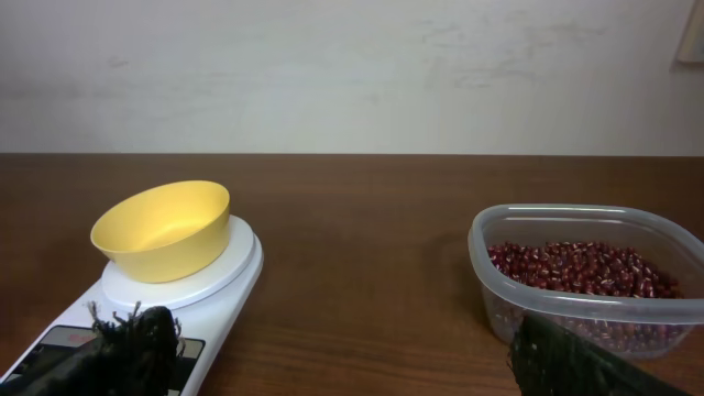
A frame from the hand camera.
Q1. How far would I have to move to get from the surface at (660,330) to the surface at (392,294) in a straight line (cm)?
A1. Looks like 19.3 centimetres.

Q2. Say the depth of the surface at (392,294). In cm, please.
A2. Approximately 33.7 centimetres.

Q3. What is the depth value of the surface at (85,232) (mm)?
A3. Close to 468 millimetres.

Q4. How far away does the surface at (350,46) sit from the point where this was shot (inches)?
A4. Estimated at 21.6 inches.

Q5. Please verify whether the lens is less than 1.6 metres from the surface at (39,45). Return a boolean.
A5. True

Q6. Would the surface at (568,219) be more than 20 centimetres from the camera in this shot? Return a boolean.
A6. True

